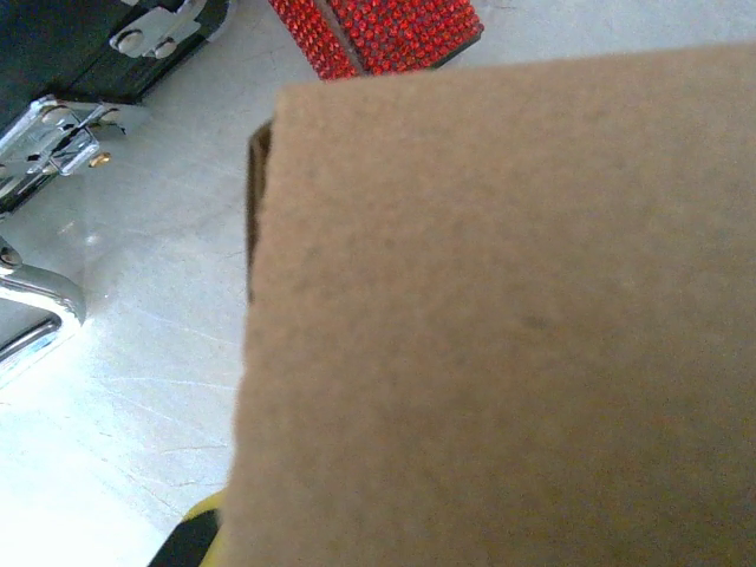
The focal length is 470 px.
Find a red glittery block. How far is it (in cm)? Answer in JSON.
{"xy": [350, 38], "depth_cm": 9.7}
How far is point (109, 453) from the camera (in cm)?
18.2
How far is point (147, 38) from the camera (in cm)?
9.5
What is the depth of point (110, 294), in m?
0.159
